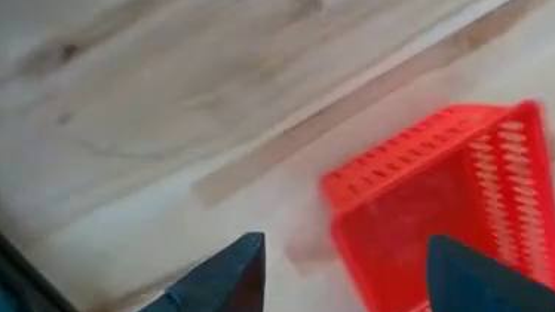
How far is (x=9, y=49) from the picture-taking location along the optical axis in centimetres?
20.0

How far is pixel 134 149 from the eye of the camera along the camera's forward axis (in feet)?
0.748

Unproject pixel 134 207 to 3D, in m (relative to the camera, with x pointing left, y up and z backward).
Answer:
(0.069, -0.025, -0.238)

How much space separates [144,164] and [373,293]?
0.532 ft

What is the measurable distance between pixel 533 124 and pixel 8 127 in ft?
0.766

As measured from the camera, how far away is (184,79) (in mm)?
223

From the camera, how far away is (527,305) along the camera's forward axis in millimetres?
68

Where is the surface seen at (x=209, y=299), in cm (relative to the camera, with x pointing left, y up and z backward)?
(1.0, -2.2, -7.2)

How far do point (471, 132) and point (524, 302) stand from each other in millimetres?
163

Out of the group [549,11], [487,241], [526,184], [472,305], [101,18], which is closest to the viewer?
[472,305]

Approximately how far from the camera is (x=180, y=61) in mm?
220

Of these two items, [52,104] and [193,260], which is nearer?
[52,104]

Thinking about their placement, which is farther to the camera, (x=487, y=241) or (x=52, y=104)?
(x=487, y=241)

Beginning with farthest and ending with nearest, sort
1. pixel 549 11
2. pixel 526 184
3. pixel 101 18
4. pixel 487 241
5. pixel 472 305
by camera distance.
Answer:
pixel 487 241 > pixel 549 11 > pixel 526 184 > pixel 101 18 > pixel 472 305

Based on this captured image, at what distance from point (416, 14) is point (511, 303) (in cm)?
20.3

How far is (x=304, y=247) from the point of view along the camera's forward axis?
27.6 centimetres

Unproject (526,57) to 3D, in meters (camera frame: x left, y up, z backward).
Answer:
(-0.145, 0.058, -0.273)

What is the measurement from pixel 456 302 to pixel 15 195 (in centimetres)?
20.1

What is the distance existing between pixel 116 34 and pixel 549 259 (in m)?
0.252

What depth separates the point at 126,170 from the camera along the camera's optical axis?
23.1 cm

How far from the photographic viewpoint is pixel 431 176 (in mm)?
278

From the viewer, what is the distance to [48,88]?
8.21 inches

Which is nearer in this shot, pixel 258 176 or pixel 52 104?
pixel 52 104
